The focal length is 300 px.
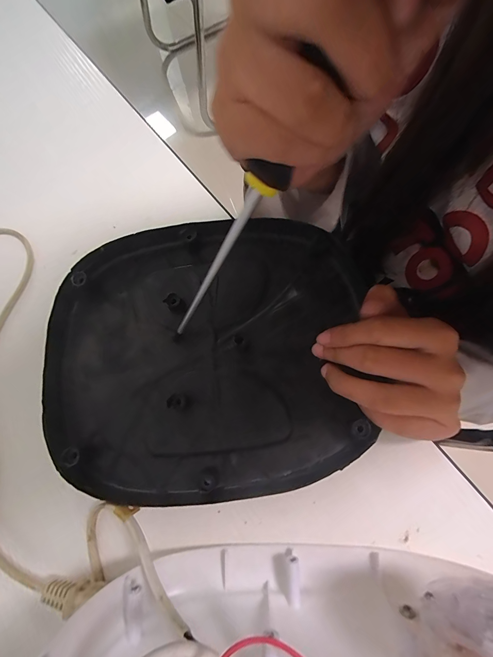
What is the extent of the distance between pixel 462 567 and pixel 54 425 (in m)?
0.263

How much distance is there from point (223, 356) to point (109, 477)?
110 mm

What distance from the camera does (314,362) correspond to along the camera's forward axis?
0.703ft

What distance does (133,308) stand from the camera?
0.228 meters

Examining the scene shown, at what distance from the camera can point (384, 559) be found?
0.585ft

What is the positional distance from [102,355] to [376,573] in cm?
22.4

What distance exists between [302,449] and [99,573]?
146 millimetres

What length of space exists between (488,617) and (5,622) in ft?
0.854

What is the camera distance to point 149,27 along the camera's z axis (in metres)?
1.242

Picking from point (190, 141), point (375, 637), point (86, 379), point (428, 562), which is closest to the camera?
point (375, 637)

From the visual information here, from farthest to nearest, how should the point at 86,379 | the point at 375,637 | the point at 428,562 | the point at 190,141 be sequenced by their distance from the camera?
1. the point at 190,141
2. the point at 86,379
3. the point at 428,562
4. the point at 375,637

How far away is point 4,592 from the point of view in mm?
189

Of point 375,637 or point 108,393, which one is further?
point 108,393

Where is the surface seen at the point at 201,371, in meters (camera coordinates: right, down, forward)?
(-0.032, 0.031, 0.214)

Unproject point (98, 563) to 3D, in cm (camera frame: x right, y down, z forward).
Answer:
(-9.2, 14.6, 18.7)

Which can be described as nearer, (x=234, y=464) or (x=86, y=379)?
(x=234, y=464)

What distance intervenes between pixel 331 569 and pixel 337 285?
7.23 inches

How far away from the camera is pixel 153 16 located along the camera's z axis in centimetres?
122.6

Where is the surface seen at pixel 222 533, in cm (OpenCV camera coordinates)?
(-1.5, 12.8, 18.8)

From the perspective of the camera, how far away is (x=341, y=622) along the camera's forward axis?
0.160m

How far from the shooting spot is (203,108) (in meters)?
1.058

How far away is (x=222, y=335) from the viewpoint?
21.9 centimetres

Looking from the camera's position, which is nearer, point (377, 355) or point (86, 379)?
point (377, 355)
